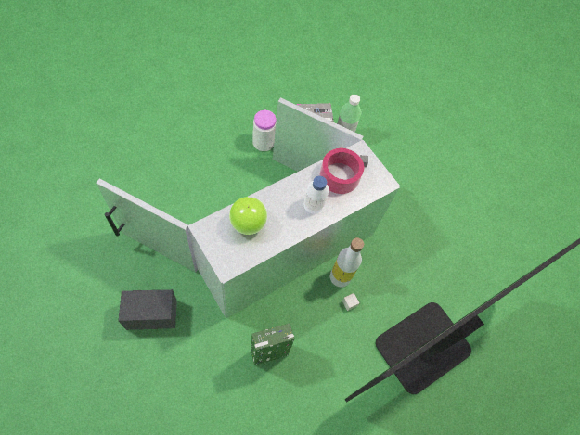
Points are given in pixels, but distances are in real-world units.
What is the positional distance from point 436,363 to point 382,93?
2.995ft

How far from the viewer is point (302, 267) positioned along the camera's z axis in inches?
50.75

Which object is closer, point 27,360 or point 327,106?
point 27,360

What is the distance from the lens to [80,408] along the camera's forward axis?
3.794 feet

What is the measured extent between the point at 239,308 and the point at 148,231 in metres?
0.307

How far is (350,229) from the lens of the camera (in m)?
1.248

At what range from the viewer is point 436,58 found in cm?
178.2

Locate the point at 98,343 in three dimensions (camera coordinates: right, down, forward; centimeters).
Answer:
(-48.2, 31.8, 122.7)

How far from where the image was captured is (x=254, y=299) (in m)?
1.283

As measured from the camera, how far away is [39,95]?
1.556 meters

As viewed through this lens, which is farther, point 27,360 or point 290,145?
point 290,145

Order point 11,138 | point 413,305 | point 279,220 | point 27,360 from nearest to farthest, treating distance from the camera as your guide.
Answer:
point 279,220
point 27,360
point 413,305
point 11,138

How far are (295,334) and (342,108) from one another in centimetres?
67.1

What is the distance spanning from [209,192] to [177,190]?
93mm

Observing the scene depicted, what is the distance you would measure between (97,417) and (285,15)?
1.465 meters

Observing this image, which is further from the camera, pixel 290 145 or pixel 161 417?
pixel 290 145

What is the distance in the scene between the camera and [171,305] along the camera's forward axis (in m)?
1.196

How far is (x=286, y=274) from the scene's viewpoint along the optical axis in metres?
1.255

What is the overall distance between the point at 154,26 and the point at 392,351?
4.448 feet

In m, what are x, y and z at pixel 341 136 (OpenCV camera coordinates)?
(0.133, -0.211, 1.270)

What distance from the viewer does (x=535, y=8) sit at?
1.957 meters

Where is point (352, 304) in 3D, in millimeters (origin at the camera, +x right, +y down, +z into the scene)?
(166, 233, 1298)

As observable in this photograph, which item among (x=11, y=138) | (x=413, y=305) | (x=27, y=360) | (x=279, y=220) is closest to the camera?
(x=279, y=220)
